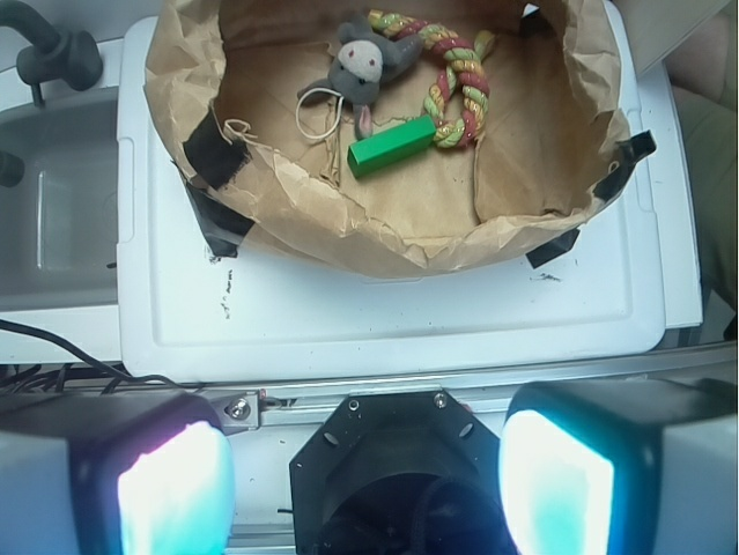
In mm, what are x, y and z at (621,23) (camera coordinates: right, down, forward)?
(207, -207, 293)

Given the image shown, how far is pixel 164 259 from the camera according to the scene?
0.277 meters

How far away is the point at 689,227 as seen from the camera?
29.1cm

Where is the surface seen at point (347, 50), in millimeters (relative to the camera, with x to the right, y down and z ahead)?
(-14, -152, 251)

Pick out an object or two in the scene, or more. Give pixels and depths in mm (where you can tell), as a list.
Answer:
- white tray (392, 313): 278 mm
- twisted rope (462, 72)
- green block (391, 143): 257 mm
- brown paper bag (347, 237): 159 mm
- grey plush toy (366, 64): 251 mm

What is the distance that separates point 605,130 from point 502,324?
14.0 cm

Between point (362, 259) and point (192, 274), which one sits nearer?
point (362, 259)

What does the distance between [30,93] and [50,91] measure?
0.067ft

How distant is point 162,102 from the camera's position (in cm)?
17.6

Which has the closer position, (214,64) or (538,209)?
(214,64)

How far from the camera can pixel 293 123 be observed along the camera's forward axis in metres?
0.282

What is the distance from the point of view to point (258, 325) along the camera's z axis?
0.275m

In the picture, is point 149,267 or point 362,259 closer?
point 362,259

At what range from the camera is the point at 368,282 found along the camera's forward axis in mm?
279

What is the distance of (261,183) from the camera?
16.6cm

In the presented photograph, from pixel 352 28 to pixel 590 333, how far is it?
27.6 centimetres

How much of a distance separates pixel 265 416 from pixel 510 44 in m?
0.330

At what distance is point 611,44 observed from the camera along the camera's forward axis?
192mm
